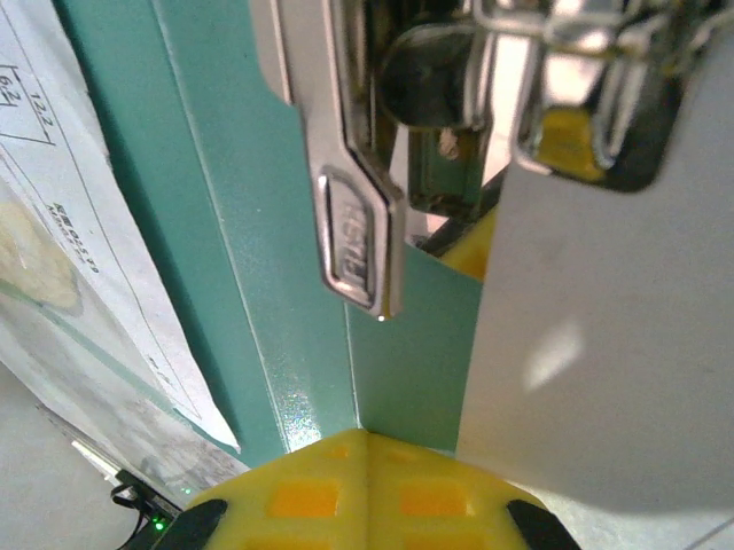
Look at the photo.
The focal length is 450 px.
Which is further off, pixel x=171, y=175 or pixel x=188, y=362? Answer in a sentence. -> Pixel x=188, y=362 is further away.
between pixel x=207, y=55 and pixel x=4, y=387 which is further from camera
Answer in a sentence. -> That would be pixel x=4, y=387.
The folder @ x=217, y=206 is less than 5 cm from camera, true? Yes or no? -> No.
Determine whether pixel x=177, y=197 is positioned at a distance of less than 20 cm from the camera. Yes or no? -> Yes.
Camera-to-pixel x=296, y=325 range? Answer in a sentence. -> I'd estimate 8.2 cm.
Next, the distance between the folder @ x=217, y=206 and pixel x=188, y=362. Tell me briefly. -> Looks like 6.9 cm.
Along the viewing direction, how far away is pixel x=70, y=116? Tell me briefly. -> 7.9 cm.
